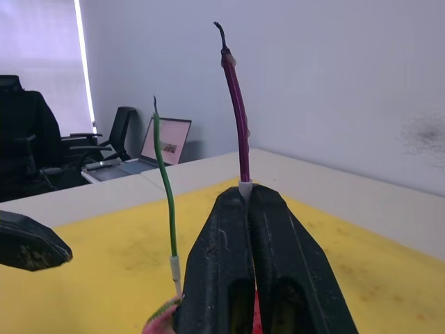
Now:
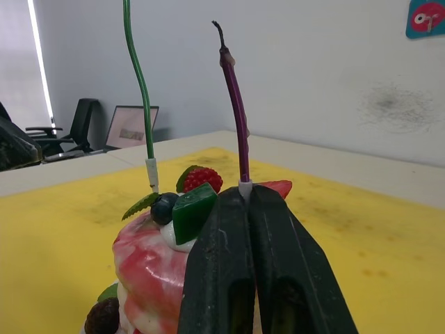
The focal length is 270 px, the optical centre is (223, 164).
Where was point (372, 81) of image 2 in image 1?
[413, 110]
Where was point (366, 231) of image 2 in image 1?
[394, 303]
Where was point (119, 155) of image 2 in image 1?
[151, 177]
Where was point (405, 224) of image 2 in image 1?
[439, 297]
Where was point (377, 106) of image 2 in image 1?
[417, 137]
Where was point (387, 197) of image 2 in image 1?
[422, 255]
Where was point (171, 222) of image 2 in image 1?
out of view
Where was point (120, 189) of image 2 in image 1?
[150, 227]
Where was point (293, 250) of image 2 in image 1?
on the gripper
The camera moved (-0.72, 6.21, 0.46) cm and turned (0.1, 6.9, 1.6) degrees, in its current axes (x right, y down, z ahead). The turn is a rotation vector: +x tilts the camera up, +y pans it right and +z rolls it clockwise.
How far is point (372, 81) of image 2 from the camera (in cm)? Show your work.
Same point in image 1: (413, 110)
Lens distortion: small
Corrected for the turn = (413, 110) rotated by (-0.1, -6.9, -1.6) degrees = (367, 110)
Disparity in y = 110 − 81 = 29 px
Pixels from centre = 110 − 164 = -54 px
Depth = (focal length × move down − pixels from centre × move ahead) / disparity = (270 × 6.21 − (-54) × 0.46) / 29 = (1676.7 − (-24.84)) / 29 = 1701.54 / 29 = 58.7 cm
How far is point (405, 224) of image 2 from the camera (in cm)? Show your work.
Same point in image 1: (439, 297)
Lens distortion: too large to triangulate
Depth ≈ 27.7 cm
